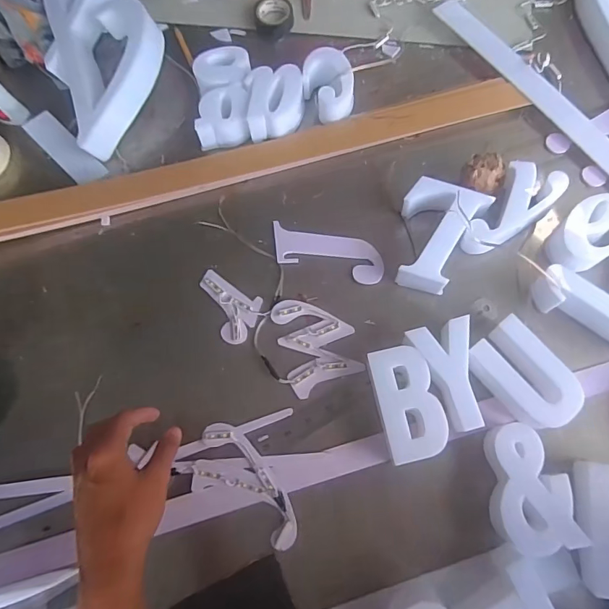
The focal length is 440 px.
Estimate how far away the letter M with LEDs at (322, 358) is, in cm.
48.7
